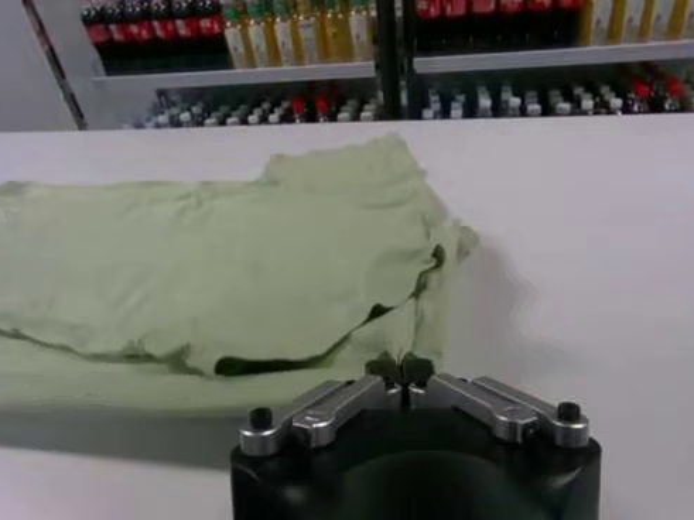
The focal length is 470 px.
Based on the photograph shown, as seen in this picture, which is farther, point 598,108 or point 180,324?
point 598,108

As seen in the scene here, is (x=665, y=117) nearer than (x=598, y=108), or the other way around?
(x=665, y=117)

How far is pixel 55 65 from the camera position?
1.43m

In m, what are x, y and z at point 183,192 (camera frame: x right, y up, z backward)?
(-0.180, 0.074, -0.538)

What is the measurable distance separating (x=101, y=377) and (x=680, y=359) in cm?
37.3

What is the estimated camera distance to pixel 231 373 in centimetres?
31.1

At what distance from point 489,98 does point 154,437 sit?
135.6 cm

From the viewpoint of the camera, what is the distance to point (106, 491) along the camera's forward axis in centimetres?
26.0

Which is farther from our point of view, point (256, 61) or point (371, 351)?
point (256, 61)

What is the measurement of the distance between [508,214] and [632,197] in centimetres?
12.4

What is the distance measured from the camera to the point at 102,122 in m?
2.07

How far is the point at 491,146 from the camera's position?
1.837 ft

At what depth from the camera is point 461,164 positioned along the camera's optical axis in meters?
0.53

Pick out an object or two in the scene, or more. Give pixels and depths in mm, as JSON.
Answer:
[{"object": "shirt", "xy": [187, 270], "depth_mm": 414}]

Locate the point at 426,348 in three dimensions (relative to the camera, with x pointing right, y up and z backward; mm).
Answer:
(52, -57, -301)

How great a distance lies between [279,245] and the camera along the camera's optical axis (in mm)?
426

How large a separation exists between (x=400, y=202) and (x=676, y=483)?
31.7cm

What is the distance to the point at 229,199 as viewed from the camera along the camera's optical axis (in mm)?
509
